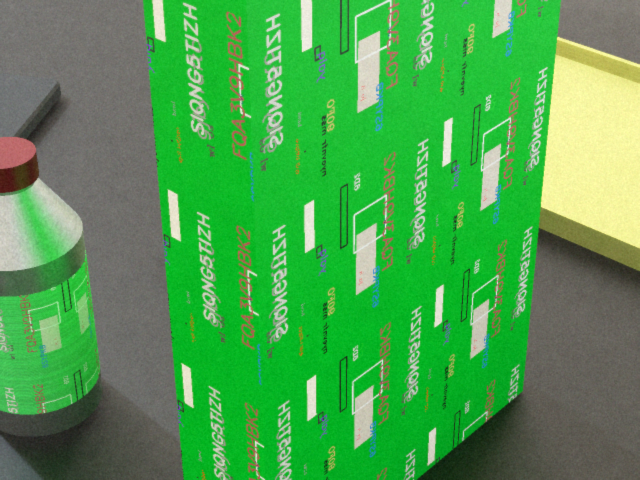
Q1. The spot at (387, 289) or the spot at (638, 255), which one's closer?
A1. spot at (387, 289)

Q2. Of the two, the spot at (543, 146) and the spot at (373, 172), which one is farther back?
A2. spot at (543, 146)

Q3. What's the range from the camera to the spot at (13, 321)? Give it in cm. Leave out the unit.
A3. 67.1

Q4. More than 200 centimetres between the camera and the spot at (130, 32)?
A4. No.

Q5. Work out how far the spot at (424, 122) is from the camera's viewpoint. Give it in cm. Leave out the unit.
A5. 56.7

